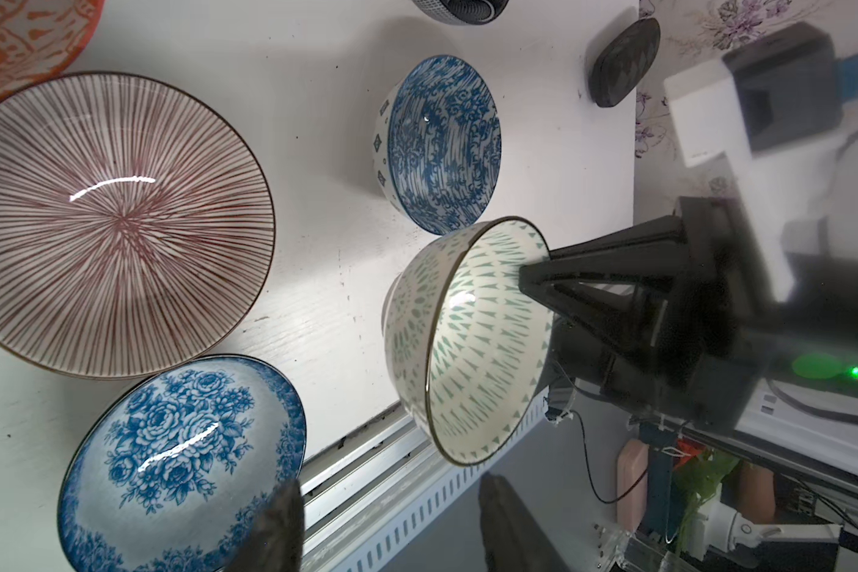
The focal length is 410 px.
range to the blue floral bowl located at x=439, y=137 from gripper tips (metres): 0.293
the white lattice bowl located at x=468, y=333 offset from the gripper tips along pointing direction (metres): 0.150
the white lattice bowl located at x=468, y=333 lateral position vs fingertips (metres): right: 0.044
